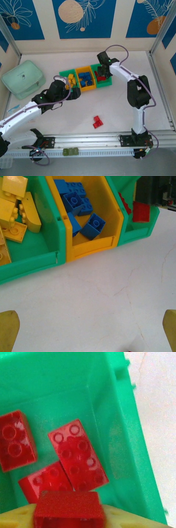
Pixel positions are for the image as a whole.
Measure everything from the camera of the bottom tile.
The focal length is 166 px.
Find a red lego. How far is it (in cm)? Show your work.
Position in the image: (68, 510)
Endpoints: (33, 522), (104, 522)
Apparent size = 104 − 33 = 71 px
Real size ≈ 3.3 cm
Distance = focal length × real size ÷ apparent size = 166 × 3.3 ÷ 71 = 7.7 cm
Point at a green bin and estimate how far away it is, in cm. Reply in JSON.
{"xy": [123, 449], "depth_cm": 10.3}
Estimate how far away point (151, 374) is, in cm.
16.5
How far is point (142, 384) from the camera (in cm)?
16.5
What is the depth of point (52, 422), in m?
0.163
